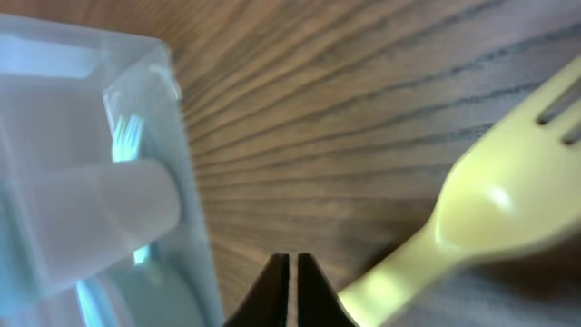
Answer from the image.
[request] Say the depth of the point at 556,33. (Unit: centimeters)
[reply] It's about 6.3 cm away.
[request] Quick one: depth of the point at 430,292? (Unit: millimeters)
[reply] 95 mm.
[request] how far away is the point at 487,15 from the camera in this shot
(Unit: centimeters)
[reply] The camera is 7.1 cm from the point at 487,15.
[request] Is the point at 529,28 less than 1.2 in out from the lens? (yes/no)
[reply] No
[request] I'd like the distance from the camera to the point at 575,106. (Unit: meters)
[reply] It's roughly 0.063 m from the lens.
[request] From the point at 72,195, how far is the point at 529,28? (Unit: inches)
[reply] About 8.4 in apart.
